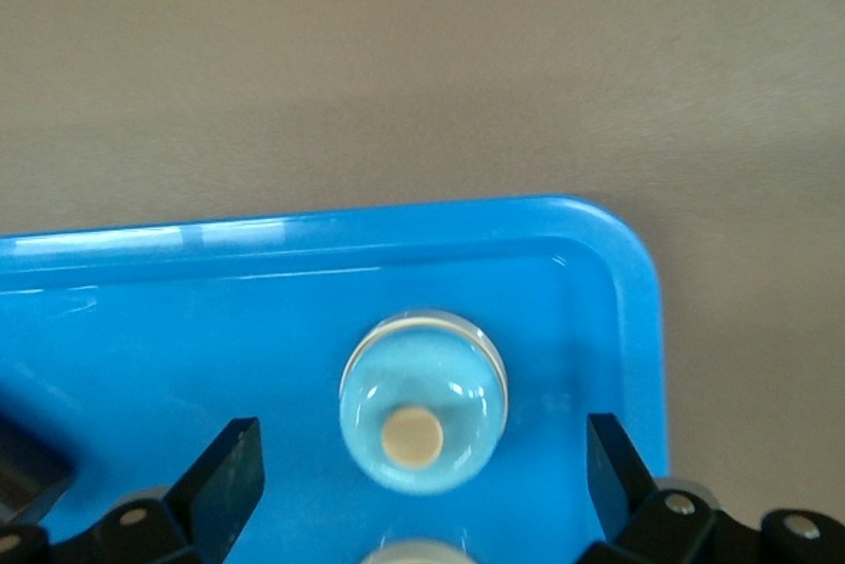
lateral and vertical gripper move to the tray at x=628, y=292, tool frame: 66mm right, then 35mm up.
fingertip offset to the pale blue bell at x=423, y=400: 1mm left, then 2mm up, then 13mm forward.
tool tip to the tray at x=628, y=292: 78mm.
